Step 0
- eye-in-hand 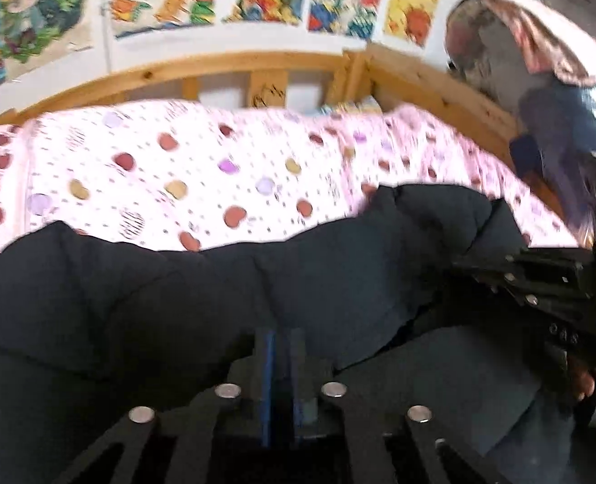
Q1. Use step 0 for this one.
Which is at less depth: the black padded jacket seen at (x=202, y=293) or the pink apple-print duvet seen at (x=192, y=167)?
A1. The black padded jacket is in front.

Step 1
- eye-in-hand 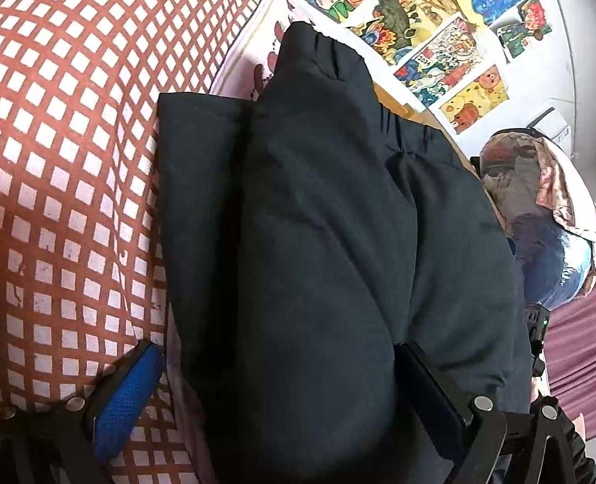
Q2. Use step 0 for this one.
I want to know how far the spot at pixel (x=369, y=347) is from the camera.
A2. 6.2 inches.

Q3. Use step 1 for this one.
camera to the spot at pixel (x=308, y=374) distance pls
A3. Approximately 2.8 inches.

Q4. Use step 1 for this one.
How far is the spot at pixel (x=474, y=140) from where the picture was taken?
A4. Around 45.6 inches.

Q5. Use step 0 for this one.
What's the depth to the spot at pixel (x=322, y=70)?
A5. That's 29.7 inches.

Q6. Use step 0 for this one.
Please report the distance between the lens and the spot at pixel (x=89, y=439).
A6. Around 2.7 inches.

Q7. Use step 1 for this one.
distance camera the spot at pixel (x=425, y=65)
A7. 30.7 inches or so.

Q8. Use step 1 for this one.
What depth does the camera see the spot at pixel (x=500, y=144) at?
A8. 27.0 inches.

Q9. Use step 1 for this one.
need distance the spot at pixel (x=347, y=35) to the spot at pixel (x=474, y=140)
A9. Close to 35.6 inches.

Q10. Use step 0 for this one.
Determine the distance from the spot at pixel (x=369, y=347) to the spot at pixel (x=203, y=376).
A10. That's roughly 3.8 inches.

